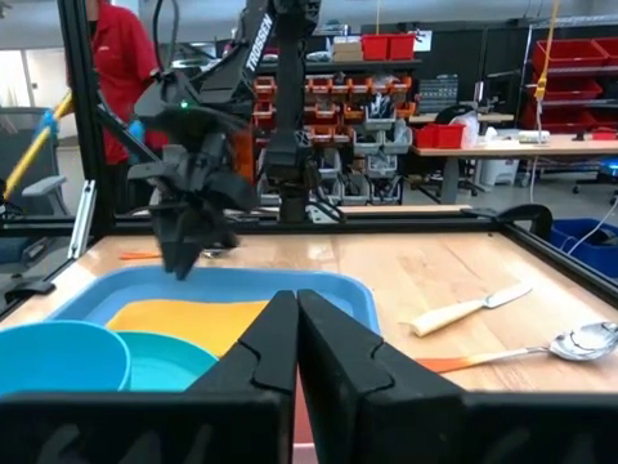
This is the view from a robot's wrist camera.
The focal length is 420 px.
need to line up on the thin handle at x=438, y=317, how much each way
Give it in centimetres.

Shift it 19.5 cm to the right and 19.3 cm down.

